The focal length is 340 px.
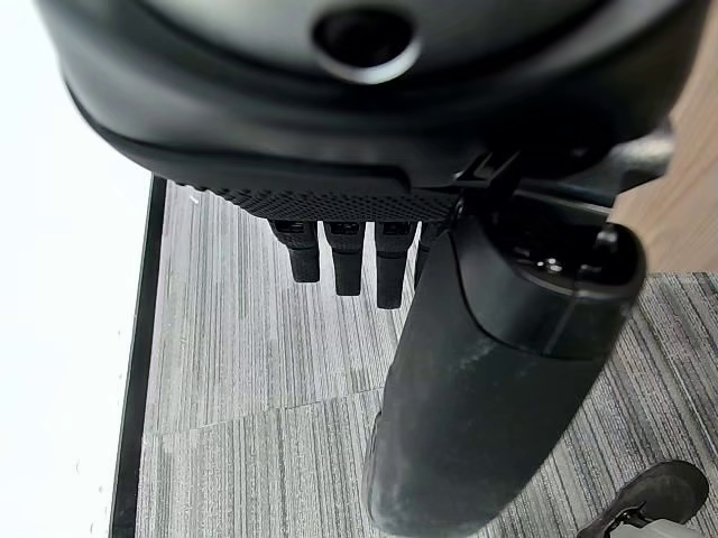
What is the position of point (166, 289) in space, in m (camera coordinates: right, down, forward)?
(-0.528, 0.020, 0.865)

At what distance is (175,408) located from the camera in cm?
71.6

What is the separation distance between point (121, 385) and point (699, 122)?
100.3cm

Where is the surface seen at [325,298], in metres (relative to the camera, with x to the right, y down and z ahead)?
(-0.103, 0.035, 0.713)

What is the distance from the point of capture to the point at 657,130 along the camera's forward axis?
0.178ft

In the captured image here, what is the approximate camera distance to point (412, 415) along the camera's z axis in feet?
0.224

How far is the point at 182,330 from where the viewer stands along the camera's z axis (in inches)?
31.37

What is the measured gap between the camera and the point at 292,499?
22.76 inches

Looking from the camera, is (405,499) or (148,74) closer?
(148,74)

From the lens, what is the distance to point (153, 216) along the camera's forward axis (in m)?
0.972

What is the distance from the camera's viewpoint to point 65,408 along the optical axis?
0.626 m

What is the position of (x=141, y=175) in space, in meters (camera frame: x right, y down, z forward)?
(-0.672, -0.308, 0.985)

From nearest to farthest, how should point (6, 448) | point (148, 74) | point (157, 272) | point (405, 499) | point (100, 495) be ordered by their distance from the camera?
point (148, 74), point (405, 499), point (6, 448), point (100, 495), point (157, 272)

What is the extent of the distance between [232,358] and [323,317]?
8.61 inches

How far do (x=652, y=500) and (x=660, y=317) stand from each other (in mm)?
255

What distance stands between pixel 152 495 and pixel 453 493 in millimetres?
814

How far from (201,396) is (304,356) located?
0.242 m

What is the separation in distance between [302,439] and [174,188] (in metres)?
0.843

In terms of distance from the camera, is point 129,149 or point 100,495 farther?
point 100,495

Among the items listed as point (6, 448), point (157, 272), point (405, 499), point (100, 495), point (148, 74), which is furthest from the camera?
point (157, 272)

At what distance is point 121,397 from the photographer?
0.732m

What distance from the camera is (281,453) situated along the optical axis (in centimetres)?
61.5

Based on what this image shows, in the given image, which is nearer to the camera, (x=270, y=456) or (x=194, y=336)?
(x=270, y=456)
